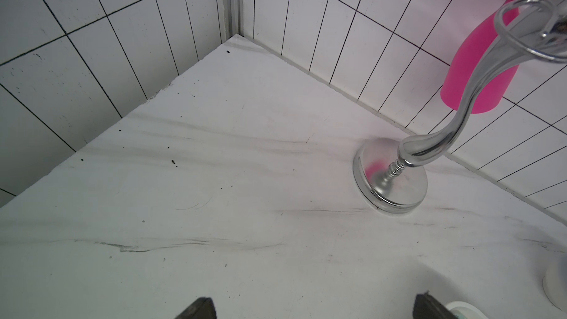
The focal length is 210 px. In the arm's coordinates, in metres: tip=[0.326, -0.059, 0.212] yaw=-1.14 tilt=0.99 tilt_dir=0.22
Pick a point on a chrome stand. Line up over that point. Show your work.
Chrome stand: pixel (391, 182)
Going straight down, the gripper lands at: (261, 304)
Offset right in the image ≈ 0.210 m
Offset up in the image ≈ 0.181 m
Image right, in the arm's axes = (cos(yaw), sin(yaw)) = (cos(-1.14), sin(-1.14)) = (0.418, -0.909)
Image up, in the arm's axes = (-sin(yaw), cos(yaw)) = (0.909, 0.418)
Move = offset right × image right + offset up × image up = 0.210 × (0.418, -0.909) + 0.181 × (0.909, 0.418) = (0.252, -0.115) m
Goal = tip + move = (0.326, -0.059) + (0.252, -0.115) = (0.578, -0.174) m
Distance to move = √(0.252² + (-0.115)²) = 0.277 m
Lined up before moving (within 0.02 m)? 0.277 ≥ 0.02, so no
